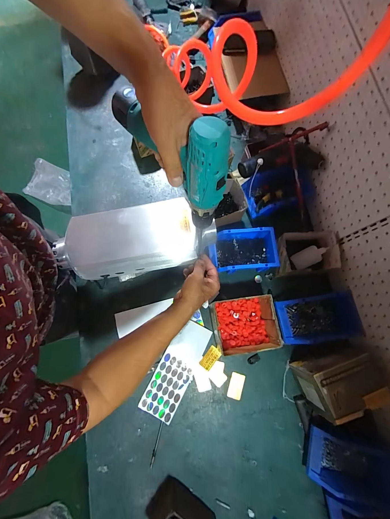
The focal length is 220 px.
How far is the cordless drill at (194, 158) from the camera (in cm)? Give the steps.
Opposite edges: (116, 91), (212, 220)
True size ≈ 23.5 cm
Apparent size = √((212 − 116)² + (220 − 91)²) = 161 px
Distance = focal length × true size / apparent size = 220 × 23.5 / 161 = 32.1 cm
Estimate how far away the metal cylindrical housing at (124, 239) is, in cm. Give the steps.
Opposite edges: (54, 256), (195, 230)
True size ≈ 35.5 cm
Apparent size = √((195 − 54)² + (256 − 230)²) = 143 px
Distance = focal length × true size / apparent size = 220 × 35.5 / 143 = 54.6 cm
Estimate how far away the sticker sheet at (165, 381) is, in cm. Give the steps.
Opposite edges: (175, 347), (143, 411)
True size ≈ 19.6 cm
Apparent size = √((175 − 143)² + (411 − 347)²) = 72 px
Distance = focal length × true size / apparent size = 220 × 19.6 / 72 = 59.9 cm
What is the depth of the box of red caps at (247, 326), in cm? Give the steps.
Opposite edges: (213, 329), (276, 319)
True size ≈ 17.0 cm
Apparent size = √((276 − 213)² + (329 − 319)²) = 64 px
Distance = focal length × true size / apparent size = 220 × 17.0 / 64 = 58.4 cm
